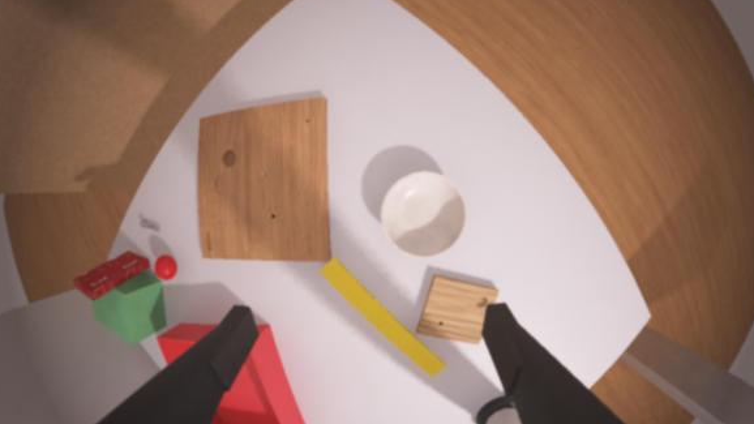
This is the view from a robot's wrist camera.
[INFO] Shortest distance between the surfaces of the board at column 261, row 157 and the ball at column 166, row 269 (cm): 6 cm
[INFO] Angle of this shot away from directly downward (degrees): 5 degrees
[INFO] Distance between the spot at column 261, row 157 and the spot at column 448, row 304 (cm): 32 cm
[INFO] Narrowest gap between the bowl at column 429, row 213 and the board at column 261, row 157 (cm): 7 cm
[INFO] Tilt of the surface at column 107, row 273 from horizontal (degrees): 80 degrees
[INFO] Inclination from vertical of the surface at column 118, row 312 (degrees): 90 degrees
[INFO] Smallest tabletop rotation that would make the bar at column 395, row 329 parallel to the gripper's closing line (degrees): 48 degrees
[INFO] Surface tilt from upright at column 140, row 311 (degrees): 0 degrees
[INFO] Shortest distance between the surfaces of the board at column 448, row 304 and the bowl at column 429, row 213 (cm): 3 cm
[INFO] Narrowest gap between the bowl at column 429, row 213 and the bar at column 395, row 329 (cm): 8 cm
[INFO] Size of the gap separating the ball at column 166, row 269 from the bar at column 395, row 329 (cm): 26 cm
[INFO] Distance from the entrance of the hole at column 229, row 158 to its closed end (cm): 1 cm
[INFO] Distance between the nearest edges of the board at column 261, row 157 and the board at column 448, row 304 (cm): 14 cm
